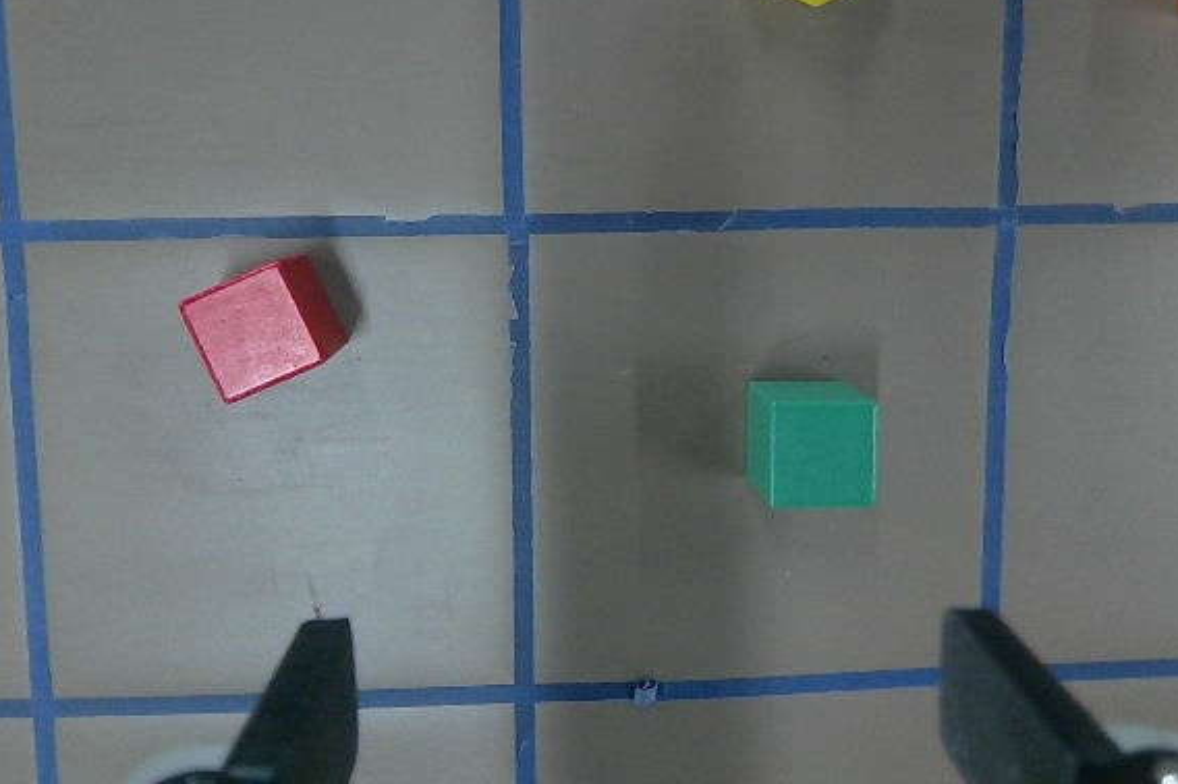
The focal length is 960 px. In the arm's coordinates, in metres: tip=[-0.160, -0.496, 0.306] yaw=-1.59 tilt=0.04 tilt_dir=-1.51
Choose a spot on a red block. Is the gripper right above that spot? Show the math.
Red block: at (266, 326)
Where the gripper would land: (567, 342)
Error right in the image ≈ -0.132 m
Error up in the image ≈ 0.017 m
Image right, in the arm's axes = (cos(yaw), sin(yaw)) = (cos(-1.59), sin(-1.59)) = (-0.019, -1.000)
Image up, in the arm's axes = (-sin(yaw), cos(yaw)) = (1.000, -0.019)
Move = error right × image right + error up × image up = -0.132 × (-0.019, -1.000) + 0.017 × (1.000, -0.019) = (0.020, 0.132) m
New position = tip + move = (-0.160, -0.496) + (0.020, 0.132) = (-0.140, -0.364) m
Length of the move = √(0.020² + 0.132²) = 0.134 m
Lined up (within 0.02 m)? 0.134 ≥ 0.02, so no
